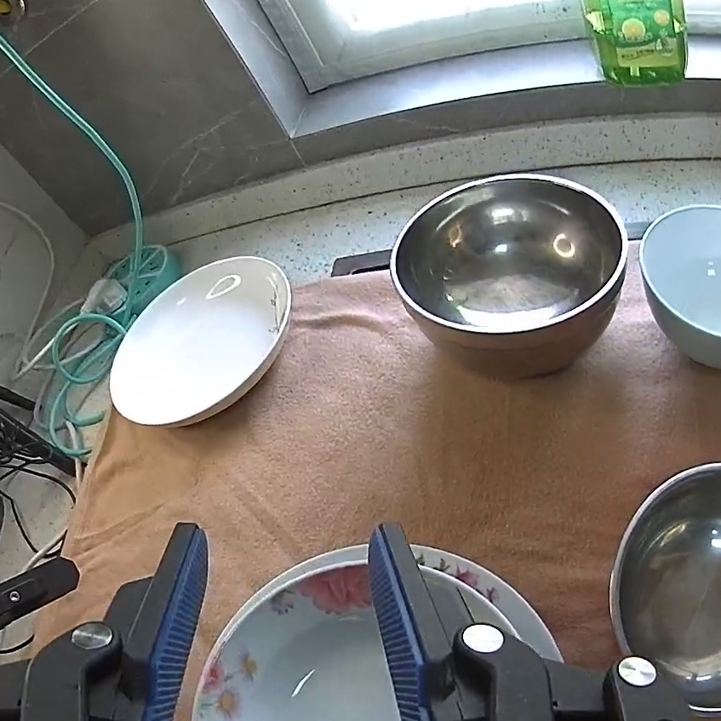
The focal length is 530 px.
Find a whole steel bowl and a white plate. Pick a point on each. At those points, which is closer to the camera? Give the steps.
Whole steel bowl: pixel (507, 269), depth ~ 31.8 cm
White plate: pixel (209, 334), depth ~ 46.4 cm
Compare the depths: 31.8 < 46.4
Closer: whole steel bowl
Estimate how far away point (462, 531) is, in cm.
27.6
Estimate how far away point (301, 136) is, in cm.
50.1
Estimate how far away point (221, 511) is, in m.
0.357
